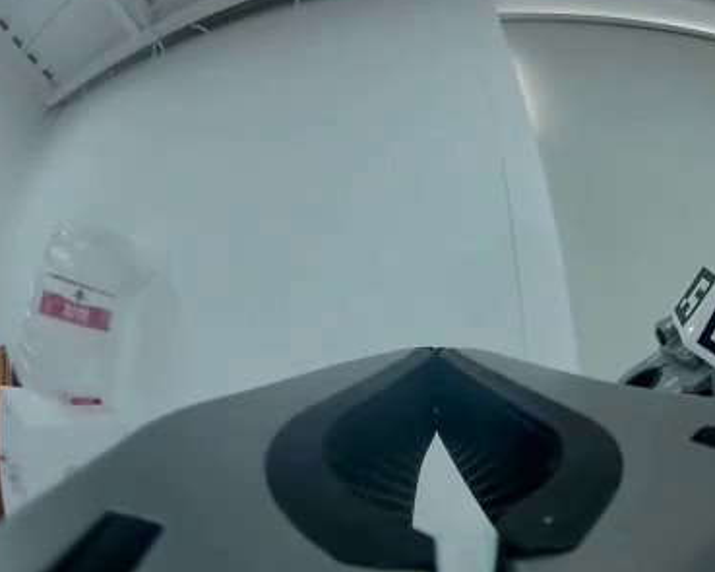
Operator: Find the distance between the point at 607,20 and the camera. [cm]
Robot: 66 centimetres
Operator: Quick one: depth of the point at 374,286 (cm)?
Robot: 61 centimetres
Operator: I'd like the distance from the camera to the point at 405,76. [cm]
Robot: 74 centimetres
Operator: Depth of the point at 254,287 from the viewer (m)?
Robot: 0.71 metres
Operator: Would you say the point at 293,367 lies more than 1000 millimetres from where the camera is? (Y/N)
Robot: N
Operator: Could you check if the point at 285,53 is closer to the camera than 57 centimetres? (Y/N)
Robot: N
